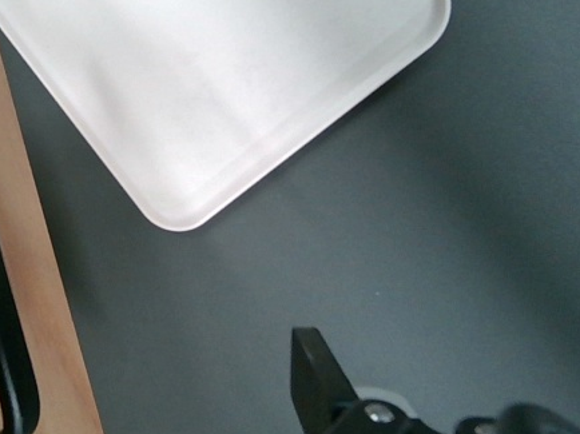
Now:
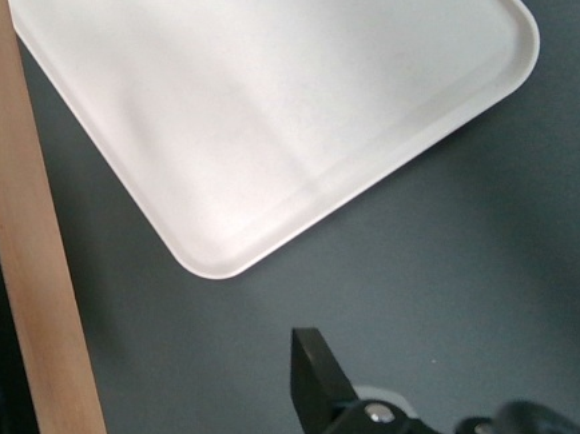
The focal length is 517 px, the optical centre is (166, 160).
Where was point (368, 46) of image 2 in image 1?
[305, 13]
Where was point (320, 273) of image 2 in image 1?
[273, 220]
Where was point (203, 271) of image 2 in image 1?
[169, 225]
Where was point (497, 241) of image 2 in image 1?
[426, 181]
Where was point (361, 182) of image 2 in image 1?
[305, 135]
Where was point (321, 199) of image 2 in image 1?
[271, 153]
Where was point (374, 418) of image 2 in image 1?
on the gripper
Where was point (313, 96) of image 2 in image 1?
[260, 61]
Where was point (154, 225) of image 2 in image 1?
[123, 185]
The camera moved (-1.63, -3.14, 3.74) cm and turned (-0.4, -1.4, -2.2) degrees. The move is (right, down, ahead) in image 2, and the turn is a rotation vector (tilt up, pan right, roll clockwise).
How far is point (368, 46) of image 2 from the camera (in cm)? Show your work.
Same point in image 1: (305, 13)
Lens distortion: small
With the camera's turn undone = (305, 13) rotated by (0.4, 1.4, 2.2) degrees = (325, 14)
Shift in x = 325 − 368 = -43 px
Pixels from centre = 325 − 166 = 159 px
Depth = (focal length × move right − pixels from centre × move ahead) / shift = (517 × (-1.63) − 159 × 3.74) / (-43) = (-842.71 − 594.66) / (-43) = -1437.37 / (-43) = 33.4 cm
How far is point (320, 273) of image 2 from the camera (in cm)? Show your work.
Same point in image 1: (273, 220)
Lens distortion: small
With the camera's turn undone = (273, 220) rotated by (0.4, 1.4, 2.2) degrees = (284, 221)
Shift in y = 221 − 273 = -52 px
Pixels from centre = 221 − 160 = 61 px
Depth = (focal length × move down − pixels from centre × move ahead) / shift = (517 × (-3.14) − 61 × 3.74) / (-52) = (-1623.38 − 228.14) / (-52) = -1851.52 / (-52) = 35.6 cm
